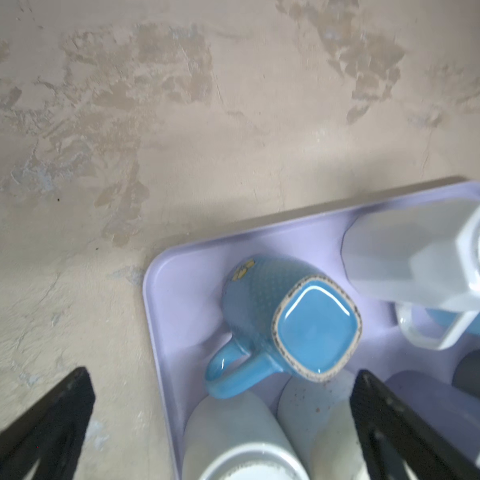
Sweeping the faceted white mug at pixel (x=438, y=253) farther from the speckled blue mug at pixel (x=315, y=328): fingers go on which side of the faceted white mug at pixel (x=438, y=253), right or left, in the camera view?
Answer:
left
If a laser pointer's dot moved from the speckled blue mug at pixel (x=315, y=328) to the faceted white mug at pixel (x=438, y=253) on a screen displaying this picture, would it travel left or right?
Answer:
right
